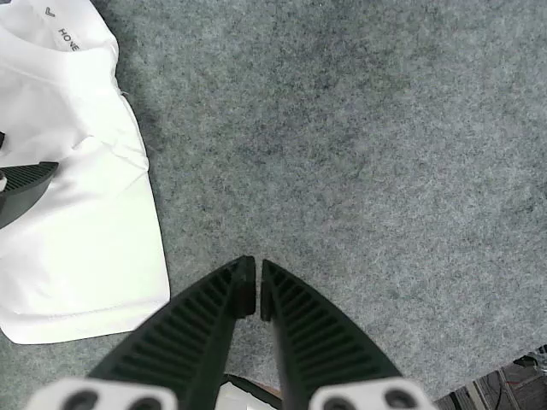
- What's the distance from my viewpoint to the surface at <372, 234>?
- The depth is 26.6 centimeters.
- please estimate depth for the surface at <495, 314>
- Approximately 27.8 centimeters.
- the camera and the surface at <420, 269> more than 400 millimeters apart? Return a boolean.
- false
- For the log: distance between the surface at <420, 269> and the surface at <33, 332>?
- About 26.8 centimeters, straight-line.
